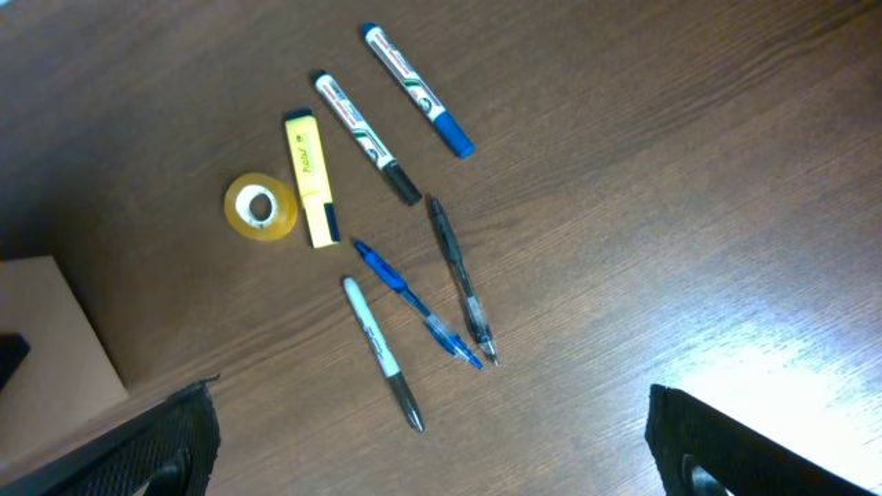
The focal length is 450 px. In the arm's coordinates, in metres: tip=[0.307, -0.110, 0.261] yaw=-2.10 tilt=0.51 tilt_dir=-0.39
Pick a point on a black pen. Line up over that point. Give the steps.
Black pen: pixel (478, 329)
Where the gripper would land: (465, 314)
Gap right in the image ≈ 0.011 m
Gap up in the image ≈ -0.012 m
Image right, in the arm's axes = (cos(yaw), sin(yaw)) = (cos(-2.10), sin(-2.10)) = (-0.505, -0.863)
Image up, in the arm's axes = (-sin(yaw), cos(yaw)) = (0.863, -0.505)
Move = gap right · image right + gap up · image up = 0.011 · (-0.505, -0.863) + (-0.012) · (0.863, -0.505) = (-0.016, -0.003) m
New position = tip + move = (0.307, -0.110) + (-0.016, -0.003) = (0.291, -0.113) m
Length of the move = √((-0.016)² + (-0.003)²) = 0.016 m
Lined up already (within 0.02 m)? 0.016 < 0.02, so yes
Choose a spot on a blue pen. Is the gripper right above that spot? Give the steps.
Blue pen: pixel (448, 338)
Where the gripper would land: (465, 314)
Gap right in the image ≈ -0.014 m
Gap up in the image ≈ -0.018 m
Image right, in the arm's axes = (cos(yaw), sin(yaw)) = (cos(-2.10), sin(-2.10)) = (-0.505, -0.863)
Image up, in the arm's axes = (-sin(yaw), cos(yaw)) = (0.863, -0.505)
Move = gap right · image right + gap up · image up = -0.014 · (-0.505, -0.863) + (-0.018) · (0.863, -0.505) = (-0.008, 0.021) m
New position = tip + move = (0.307, -0.110) + (-0.008, 0.021) = (0.299, -0.089) m
Length of the move = √((-0.008)² + 0.021²) = 0.022 m
Lined up (within 0.02 m)? 0.022 ≥ 0.02, so no
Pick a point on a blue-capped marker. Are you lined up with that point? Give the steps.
Blue-capped marker: pixel (387, 53)
Where the gripper would land: (465, 314)
Gap right in the image ≈ -0.063 m
Gap up in the image ≈ 0.215 m
Image right, in the arm's axes = (cos(yaw), sin(yaw)) = (cos(-2.10), sin(-2.10)) = (-0.505, -0.863)
Image up, in the arm's axes = (-sin(yaw), cos(yaw)) = (0.863, -0.505)
Move = gap right · image right + gap up · image up = -0.063 · (-0.505, -0.863) + 0.215 · (0.863, -0.505) = (0.217, -0.054) m
New position = tip + move = (0.307, -0.110) + (0.217, -0.054) = (0.524, -0.164) m
Length of the move = √(0.217² + (-0.054)²) = 0.224 m
Lined up (within 0.02 m)? 0.224 ≥ 0.02, so no
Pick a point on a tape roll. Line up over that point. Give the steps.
Tape roll: pixel (255, 185)
Where the gripper would land: (465, 314)
Gap right in the image ≈ -0.172 m
Gap up in the image ≈ 0.104 m
Image right, in the arm's axes = (cos(yaw), sin(yaw)) = (cos(-2.10), sin(-2.10)) = (-0.505, -0.863)
Image up, in the arm's axes = (-sin(yaw), cos(yaw)) = (0.863, -0.505)
Move = gap right · image right + gap up · image up = -0.172 · (-0.505, -0.863) + 0.104 · (0.863, -0.505) = (0.177, 0.096) m
New position = tip + move = (0.307, -0.110) + (0.177, 0.096) = (0.484, -0.014) m
Length of the move = √(0.177² + 0.096²) = 0.201 m
Lined up already (within 0.02 m)? 0.201 ≥ 0.02, so no
